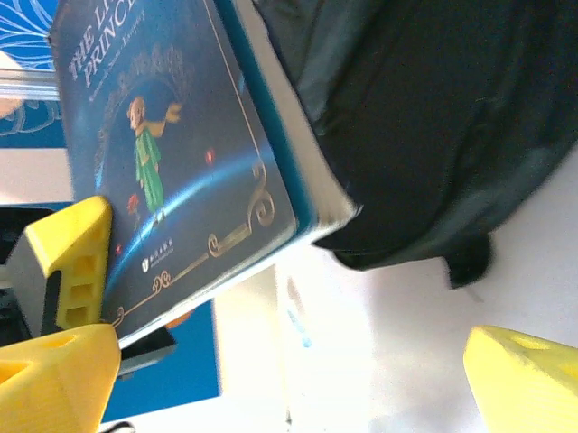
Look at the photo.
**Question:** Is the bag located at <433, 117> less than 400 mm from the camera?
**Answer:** yes

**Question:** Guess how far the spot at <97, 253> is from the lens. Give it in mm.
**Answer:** Roughly 162 mm from the viewpoint.

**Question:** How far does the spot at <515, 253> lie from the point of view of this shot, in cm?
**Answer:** I'd estimate 22.8 cm.

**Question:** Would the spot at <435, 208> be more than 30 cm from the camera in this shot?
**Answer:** no

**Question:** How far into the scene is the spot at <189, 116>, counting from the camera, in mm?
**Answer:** Around 125 mm.

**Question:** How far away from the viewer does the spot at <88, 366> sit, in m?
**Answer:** Close to 0.082 m.

